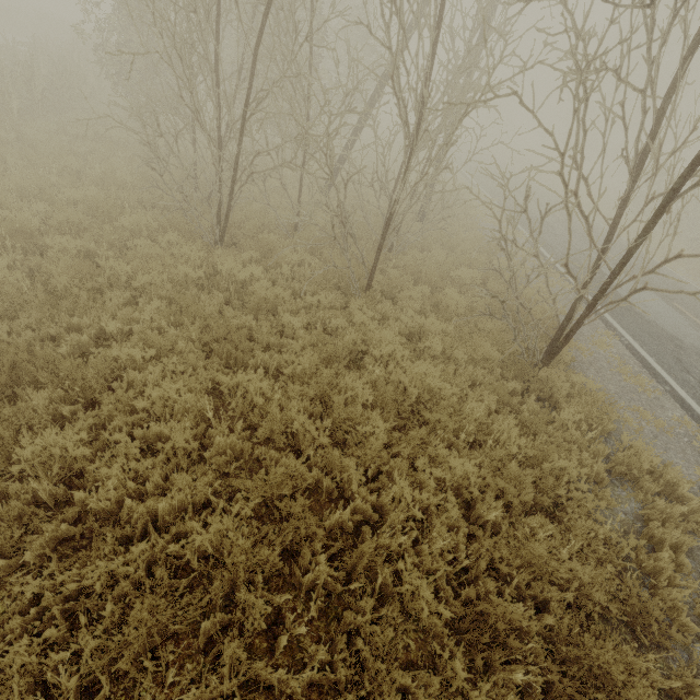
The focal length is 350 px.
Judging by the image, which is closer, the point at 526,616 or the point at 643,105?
the point at 526,616

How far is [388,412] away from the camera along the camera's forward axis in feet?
17.9

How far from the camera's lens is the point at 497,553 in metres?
3.78

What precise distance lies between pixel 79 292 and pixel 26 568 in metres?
3.77

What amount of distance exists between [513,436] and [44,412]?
19.4 feet

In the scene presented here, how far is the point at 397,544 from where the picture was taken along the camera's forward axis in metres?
3.84

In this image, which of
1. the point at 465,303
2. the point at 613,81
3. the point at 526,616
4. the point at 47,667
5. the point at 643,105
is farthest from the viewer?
the point at 613,81

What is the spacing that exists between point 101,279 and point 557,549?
7751 mm

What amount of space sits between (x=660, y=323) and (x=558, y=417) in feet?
24.4

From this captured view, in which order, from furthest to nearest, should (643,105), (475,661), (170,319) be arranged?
1. (170,319)
2. (643,105)
3. (475,661)

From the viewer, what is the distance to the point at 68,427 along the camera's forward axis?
13.3 feet

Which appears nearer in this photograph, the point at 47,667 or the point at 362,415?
the point at 47,667

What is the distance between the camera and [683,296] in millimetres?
12688

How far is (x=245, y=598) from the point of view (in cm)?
308

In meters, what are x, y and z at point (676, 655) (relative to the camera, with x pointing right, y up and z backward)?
(3.43, -3.21, -3.68)

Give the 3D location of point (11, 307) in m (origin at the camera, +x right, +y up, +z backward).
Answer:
(-4.97, 0.62, -5.14)

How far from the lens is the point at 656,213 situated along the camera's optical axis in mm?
4117

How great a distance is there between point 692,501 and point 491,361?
341 cm

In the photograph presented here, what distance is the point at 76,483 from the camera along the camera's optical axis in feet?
12.3

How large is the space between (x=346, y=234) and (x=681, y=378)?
838 cm

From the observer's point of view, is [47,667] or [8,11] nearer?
[47,667]

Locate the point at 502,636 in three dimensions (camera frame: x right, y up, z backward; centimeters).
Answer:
(139, -260, -318)
